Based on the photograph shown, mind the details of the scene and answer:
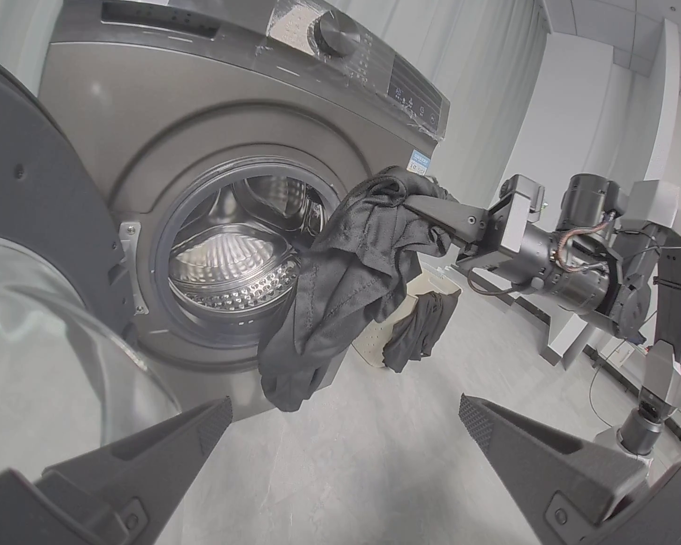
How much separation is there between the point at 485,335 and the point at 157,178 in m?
1.777

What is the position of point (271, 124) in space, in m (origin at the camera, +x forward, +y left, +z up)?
(0.267, 0.085, 0.181)

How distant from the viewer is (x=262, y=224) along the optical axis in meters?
0.650

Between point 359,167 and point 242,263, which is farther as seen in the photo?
point 242,263

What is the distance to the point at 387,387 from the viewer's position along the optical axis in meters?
0.842

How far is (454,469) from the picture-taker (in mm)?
591

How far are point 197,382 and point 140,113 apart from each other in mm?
428

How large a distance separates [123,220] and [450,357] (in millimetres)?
1302

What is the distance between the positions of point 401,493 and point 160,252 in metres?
0.766

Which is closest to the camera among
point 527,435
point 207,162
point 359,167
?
point 527,435

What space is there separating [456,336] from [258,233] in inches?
48.09

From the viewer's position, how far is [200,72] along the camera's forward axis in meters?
0.182

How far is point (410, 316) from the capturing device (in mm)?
762

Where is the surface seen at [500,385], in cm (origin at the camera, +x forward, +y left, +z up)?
(103.1, -81.1, -57.2)

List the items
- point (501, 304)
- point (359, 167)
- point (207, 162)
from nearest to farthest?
point (207, 162) → point (359, 167) → point (501, 304)

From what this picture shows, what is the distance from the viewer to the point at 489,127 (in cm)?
148.6

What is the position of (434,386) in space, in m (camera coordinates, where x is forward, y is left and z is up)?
(0.914, -0.389, -0.469)

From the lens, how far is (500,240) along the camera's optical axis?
0.162m

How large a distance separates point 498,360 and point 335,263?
1471mm

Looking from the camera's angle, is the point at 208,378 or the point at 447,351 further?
the point at 447,351

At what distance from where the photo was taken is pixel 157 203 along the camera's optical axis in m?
0.236

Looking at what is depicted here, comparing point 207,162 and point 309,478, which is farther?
point 309,478

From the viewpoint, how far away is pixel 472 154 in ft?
5.045
